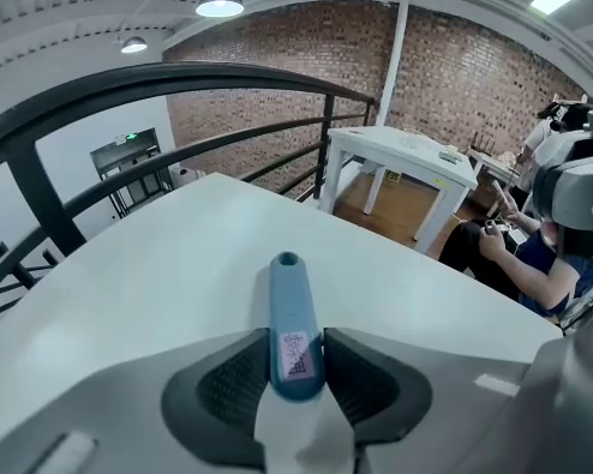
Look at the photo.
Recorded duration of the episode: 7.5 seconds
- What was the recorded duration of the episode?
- The recorded duration of the episode was 7.5 seconds.
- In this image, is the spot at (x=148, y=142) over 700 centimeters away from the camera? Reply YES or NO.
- NO
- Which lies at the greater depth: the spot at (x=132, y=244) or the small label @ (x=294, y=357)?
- Looks like the spot at (x=132, y=244).
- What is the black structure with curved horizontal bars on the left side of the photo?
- A metal railing
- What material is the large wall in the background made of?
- Brick
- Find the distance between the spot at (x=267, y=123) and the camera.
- Maybe 302 centimeters.
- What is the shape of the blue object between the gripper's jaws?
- It is long and narrow with rounded ends.
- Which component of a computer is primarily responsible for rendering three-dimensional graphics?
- The graphics processing unit
